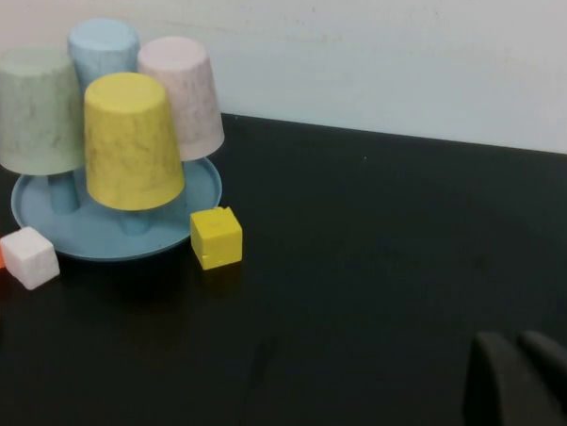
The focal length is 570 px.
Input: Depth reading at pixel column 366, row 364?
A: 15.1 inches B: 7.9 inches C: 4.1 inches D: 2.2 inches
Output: A
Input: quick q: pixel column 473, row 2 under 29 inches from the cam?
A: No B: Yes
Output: B
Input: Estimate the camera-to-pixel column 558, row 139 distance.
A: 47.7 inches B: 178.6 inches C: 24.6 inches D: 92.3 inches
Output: C
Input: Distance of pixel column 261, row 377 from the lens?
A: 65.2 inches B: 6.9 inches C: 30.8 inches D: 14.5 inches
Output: D
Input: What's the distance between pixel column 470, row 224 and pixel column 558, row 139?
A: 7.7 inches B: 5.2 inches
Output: A
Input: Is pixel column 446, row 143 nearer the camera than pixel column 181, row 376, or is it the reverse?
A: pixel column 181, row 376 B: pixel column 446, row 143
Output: A
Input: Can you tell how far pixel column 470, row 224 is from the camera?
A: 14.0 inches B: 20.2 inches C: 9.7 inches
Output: B
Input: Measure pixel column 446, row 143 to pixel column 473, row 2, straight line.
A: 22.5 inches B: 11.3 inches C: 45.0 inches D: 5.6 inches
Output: D
